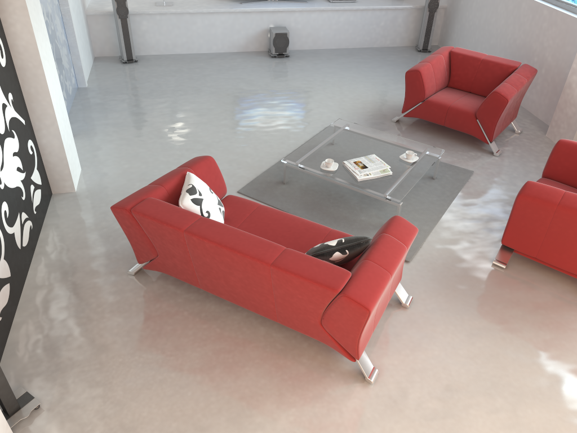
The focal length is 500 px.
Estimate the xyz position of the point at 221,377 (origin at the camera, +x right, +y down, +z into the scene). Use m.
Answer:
(-0.40, 0.97, 3.01)

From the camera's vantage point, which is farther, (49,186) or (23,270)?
(49,186)

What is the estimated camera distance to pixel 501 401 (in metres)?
2.94

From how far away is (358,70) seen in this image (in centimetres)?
732

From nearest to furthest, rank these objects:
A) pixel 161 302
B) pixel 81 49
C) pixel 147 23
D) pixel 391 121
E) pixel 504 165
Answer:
pixel 161 302, pixel 504 165, pixel 391 121, pixel 81 49, pixel 147 23

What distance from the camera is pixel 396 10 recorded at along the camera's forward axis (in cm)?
792

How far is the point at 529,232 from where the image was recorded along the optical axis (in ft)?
12.2

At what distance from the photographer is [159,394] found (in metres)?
2.90

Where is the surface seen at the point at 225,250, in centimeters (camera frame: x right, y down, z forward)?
(-36, 19, 285)

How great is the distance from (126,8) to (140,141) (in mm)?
2588

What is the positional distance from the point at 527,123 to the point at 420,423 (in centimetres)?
451

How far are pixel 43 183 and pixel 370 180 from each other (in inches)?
110

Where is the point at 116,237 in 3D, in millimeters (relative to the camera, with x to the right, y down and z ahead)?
(-1389, 167, 4046)

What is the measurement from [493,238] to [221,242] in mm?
2484

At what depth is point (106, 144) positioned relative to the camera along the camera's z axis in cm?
529

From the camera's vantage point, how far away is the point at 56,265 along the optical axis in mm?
3748

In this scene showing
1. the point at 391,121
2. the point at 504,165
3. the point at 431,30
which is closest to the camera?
the point at 504,165

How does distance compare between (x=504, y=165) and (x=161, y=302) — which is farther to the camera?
(x=504, y=165)

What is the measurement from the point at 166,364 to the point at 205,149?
8.92 feet

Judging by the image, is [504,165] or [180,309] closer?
[180,309]

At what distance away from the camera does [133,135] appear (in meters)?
5.47

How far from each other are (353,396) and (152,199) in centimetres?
173

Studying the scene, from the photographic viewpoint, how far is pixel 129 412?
110 inches
